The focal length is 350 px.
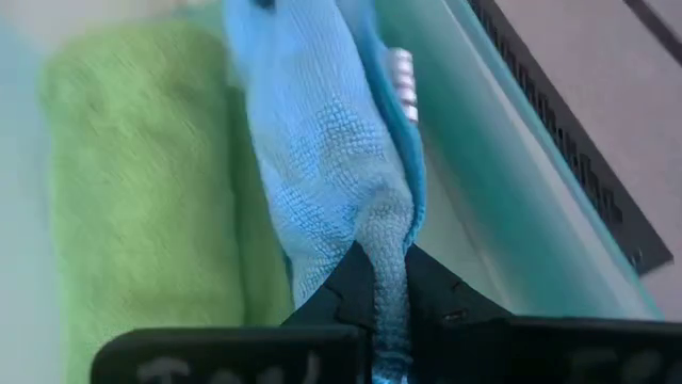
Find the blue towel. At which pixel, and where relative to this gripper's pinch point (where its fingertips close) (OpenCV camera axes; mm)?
(331,149), offset (-14, -32, -1)

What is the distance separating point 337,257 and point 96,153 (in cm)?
9.8

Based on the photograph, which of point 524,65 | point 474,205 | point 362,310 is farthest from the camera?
point 524,65

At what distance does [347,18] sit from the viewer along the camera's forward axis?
0.418 ft

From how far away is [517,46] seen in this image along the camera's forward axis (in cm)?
20.0

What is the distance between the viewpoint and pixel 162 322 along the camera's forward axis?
110mm

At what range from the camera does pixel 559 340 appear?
0.116 ft

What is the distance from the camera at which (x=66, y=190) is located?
0.122 meters

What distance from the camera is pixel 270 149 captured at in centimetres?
12.1

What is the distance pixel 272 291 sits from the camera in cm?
13.4

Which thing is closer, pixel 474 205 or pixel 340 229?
pixel 340 229

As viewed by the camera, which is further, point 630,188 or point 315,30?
point 630,188

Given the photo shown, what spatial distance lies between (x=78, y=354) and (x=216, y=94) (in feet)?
0.341

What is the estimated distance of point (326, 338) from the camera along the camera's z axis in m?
0.035

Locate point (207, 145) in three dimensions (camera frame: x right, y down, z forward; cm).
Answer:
(-5.2, -1.9, 13.4)

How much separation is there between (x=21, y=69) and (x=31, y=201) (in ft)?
0.256

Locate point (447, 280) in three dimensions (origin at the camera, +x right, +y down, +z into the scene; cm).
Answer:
(2.3, 1.9, 7.6)

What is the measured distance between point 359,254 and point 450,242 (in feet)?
0.281
